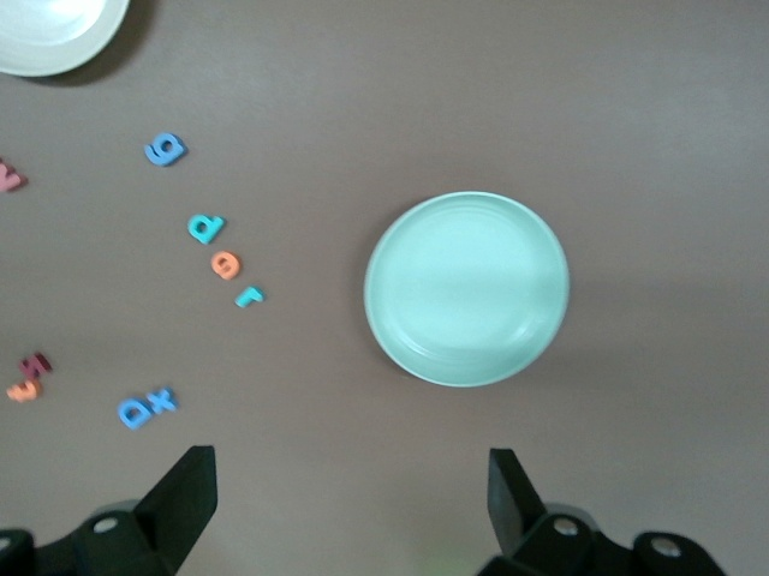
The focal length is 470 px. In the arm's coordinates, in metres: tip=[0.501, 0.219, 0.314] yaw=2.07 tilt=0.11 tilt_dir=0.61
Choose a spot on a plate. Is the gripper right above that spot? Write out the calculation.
Plate: pixel (465, 293)
Spot straight below the gripper: (369, 282)
Error right in the image ≈ 0.098 m
Error up in the image ≈ -0.017 m
Image right, in the arm's axes = (cos(yaw), sin(yaw)) = (cos(2.07), sin(2.07)) = (-0.479, 0.878)
Image up, in the arm's axes = (-sin(yaw), cos(yaw)) = (-0.878, -0.479)
Move = error right × image right + error up × image up = 0.098 × (-0.479, 0.878) + (-0.017) × (-0.878, -0.479) = (-0.032, 0.094) m
Target = tip + move = (0.501, 0.219) + (-0.032, 0.094) = (0.469, 0.313) m
Length of the move = √((-0.032)² + 0.094²) = 0.099 m
Lined up (within 0.02 m)? 0.099 ≥ 0.02, so no
